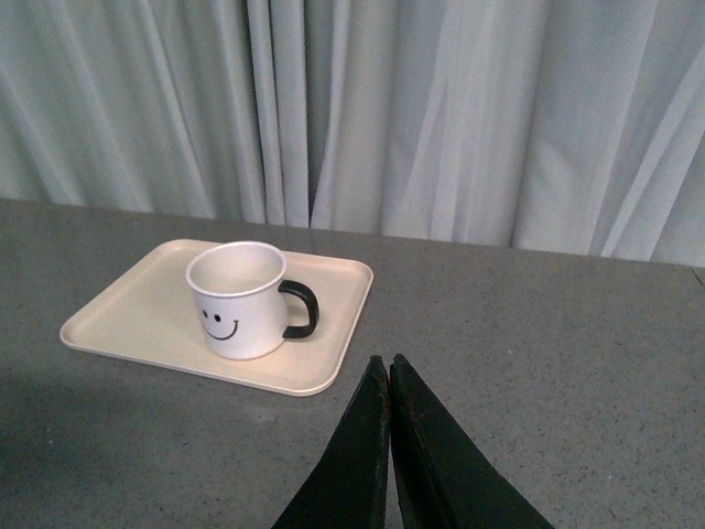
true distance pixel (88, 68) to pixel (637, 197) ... 0.751 m
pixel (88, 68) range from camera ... 0.614 m
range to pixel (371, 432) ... 0.073 m
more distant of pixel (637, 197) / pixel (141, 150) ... pixel (141, 150)
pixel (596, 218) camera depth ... 0.559 m
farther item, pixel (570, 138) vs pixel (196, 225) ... pixel (196, 225)
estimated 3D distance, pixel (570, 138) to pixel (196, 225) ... 0.554 m
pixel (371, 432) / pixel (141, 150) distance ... 0.750 m
